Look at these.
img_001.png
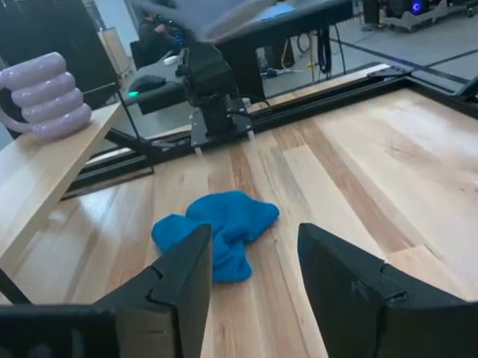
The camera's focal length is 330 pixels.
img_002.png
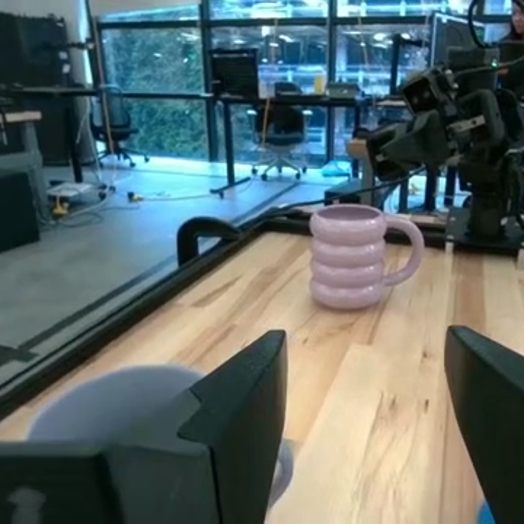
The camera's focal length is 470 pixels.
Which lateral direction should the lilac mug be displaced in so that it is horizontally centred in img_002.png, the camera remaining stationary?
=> left
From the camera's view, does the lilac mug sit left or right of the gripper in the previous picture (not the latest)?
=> left
